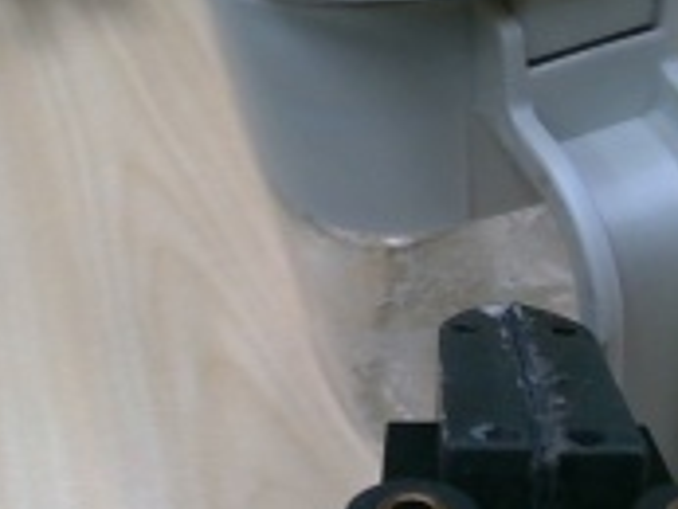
The depth of point column 213, row 362 exceeds that of point column 605, row 487 by 0.127 m.
Depth comparison of point column 335, row 471 and point column 201, row 1: the farther is point column 201, row 1.
Point column 154, row 68 is farther from the camera than point column 13, row 416 by 0.095 m.
Along the camera's viewing axis, point column 107, row 503 is 0.180 m out.
